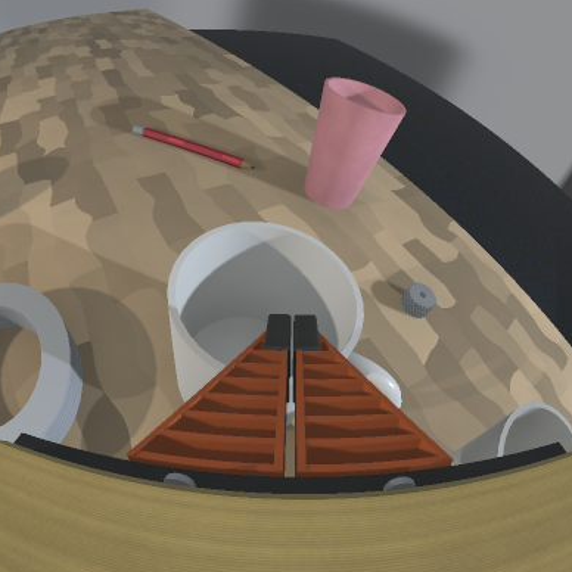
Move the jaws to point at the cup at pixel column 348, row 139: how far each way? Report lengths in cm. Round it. 4 cm right, then 7 cm up
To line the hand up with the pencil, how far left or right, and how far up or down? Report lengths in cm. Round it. 10 cm left, then 7 cm up
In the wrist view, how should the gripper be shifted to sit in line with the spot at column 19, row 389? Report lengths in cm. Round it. 16 cm left, then 6 cm down
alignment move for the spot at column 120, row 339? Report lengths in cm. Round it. 10 cm left, then 4 cm down
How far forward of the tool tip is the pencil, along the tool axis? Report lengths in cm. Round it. 25 cm
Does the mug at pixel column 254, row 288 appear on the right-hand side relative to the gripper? no
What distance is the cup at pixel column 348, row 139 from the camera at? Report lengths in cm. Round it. 26 cm
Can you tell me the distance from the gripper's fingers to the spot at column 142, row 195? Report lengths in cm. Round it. 22 cm
